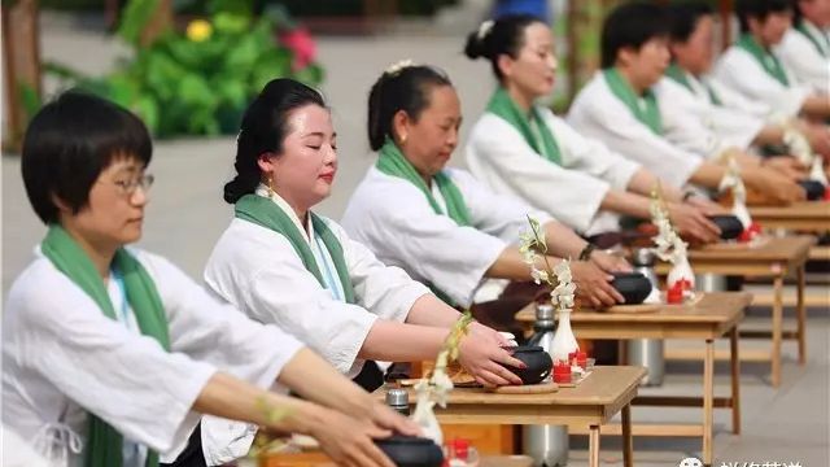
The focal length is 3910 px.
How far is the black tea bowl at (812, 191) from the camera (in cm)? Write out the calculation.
Edge pixels: (801, 186), (825, 186)
Actual size ≈ 9.9 cm
Size in pixels = 825 - 801 = 24 px
Depth = focal length × actual size / size in pixels = 3910 × 9.9 / 24 = 1612.9 cm
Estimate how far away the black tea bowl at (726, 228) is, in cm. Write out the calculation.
Edge pixels: (708, 217), (743, 230)
Actual size ≈ 13.1 cm
Size in pixels = √((743 - 708)² + (230 - 217)²) = 37 px
Depth = focal length × actual size / size in pixels = 3910 × 13.1 / 37 = 1384.4 cm
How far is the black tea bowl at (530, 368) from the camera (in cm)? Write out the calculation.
Edge pixels: (503, 365), (553, 365)
Actual size ≈ 11.9 cm
Size in pixels = 553 - 503 = 50 px
Depth = focal length × actual size / size in pixels = 3910 × 11.9 / 50 = 930.6 cm
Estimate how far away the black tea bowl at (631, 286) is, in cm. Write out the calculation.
Edge pixels: (611, 284), (652, 284)
Actual size ≈ 12.1 cm
Size in pixels = 652 - 611 = 41 px
Depth = focal length × actual size / size in pixels = 3910 × 12.1 / 41 = 1153.9 cm
